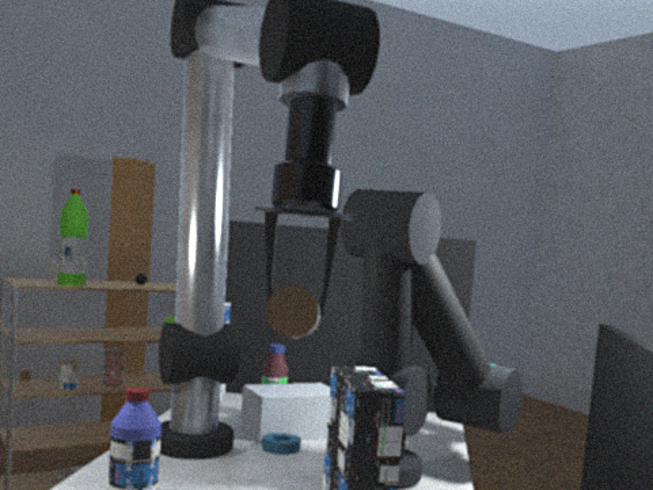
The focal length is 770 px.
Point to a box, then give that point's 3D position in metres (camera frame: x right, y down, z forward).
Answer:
[285,410], at (-0.072, 0.295, 1.357)

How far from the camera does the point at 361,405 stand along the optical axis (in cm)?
88.5

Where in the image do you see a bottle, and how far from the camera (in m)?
(292, 311), 0.813 m

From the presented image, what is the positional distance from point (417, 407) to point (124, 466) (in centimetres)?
43.8

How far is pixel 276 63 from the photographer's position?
880 millimetres

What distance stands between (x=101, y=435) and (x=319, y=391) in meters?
1.485

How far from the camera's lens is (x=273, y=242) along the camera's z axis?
87.9cm

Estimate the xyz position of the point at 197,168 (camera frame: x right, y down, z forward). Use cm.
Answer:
(-20.6, -12.0, 125.9)

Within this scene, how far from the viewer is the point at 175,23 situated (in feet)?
4.264

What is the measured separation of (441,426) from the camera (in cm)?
153.9

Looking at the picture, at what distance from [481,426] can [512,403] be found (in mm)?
65

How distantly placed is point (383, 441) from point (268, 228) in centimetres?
28.3

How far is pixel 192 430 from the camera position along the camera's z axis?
4.075ft

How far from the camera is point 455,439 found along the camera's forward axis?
1452 millimetres

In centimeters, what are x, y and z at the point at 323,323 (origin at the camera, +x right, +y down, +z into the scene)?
(-0.6, 19.6, 190.1)

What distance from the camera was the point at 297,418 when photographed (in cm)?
136.9
